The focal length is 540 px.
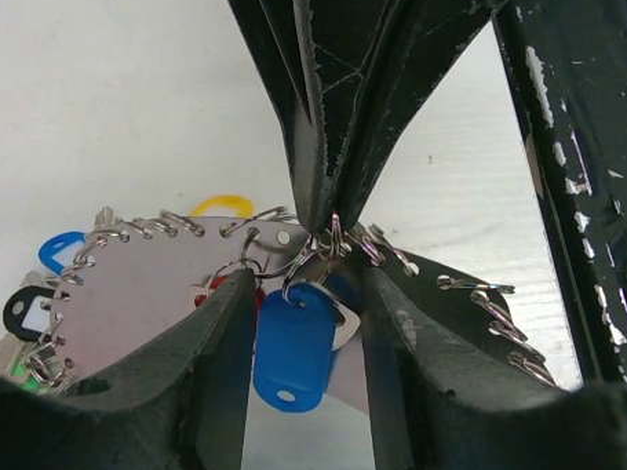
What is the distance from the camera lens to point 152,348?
9.2 centimetres

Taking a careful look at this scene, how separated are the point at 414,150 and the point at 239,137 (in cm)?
8.4

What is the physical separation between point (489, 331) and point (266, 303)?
0.061 m

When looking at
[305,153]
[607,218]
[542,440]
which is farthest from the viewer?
[607,218]

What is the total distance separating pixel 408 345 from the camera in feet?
0.299

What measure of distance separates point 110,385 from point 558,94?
0.246m

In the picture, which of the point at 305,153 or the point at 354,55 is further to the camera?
the point at 305,153

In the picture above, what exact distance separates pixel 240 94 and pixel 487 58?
12.5cm

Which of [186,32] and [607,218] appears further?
[186,32]

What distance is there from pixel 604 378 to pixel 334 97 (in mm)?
175

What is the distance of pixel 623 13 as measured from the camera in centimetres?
26.6

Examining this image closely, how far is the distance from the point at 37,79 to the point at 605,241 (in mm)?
288

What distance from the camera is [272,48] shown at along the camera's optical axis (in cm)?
12.8

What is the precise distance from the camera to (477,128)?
25.1cm

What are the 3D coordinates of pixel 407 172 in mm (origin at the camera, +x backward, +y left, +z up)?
(-245, -43, 29)

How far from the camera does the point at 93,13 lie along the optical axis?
29.3 centimetres

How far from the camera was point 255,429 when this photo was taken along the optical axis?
21.0 centimetres

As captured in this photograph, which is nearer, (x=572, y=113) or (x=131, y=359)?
(x=131, y=359)

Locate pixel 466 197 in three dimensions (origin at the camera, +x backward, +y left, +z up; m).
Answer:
(-0.239, -0.068, 0.017)

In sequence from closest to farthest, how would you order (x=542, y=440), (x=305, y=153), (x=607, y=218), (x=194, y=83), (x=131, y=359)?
(x=542, y=440)
(x=131, y=359)
(x=305, y=153)
(x=607, y=218)
(x=194, y=83)

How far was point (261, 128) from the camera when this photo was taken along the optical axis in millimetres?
259

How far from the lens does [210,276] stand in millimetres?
163

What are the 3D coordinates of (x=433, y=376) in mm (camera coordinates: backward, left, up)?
(-76, -17, -20)
